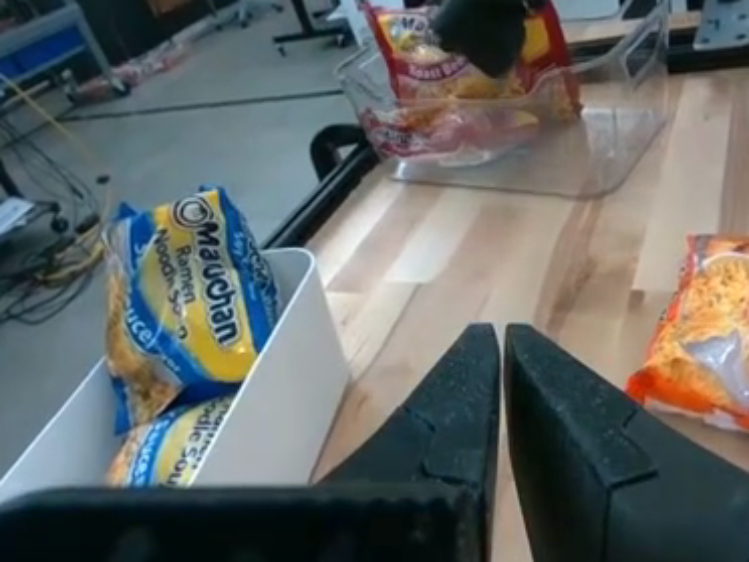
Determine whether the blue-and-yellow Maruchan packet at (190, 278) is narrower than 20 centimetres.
Yes.

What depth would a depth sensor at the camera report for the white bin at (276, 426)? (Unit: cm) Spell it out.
Thirty-one centimetres.

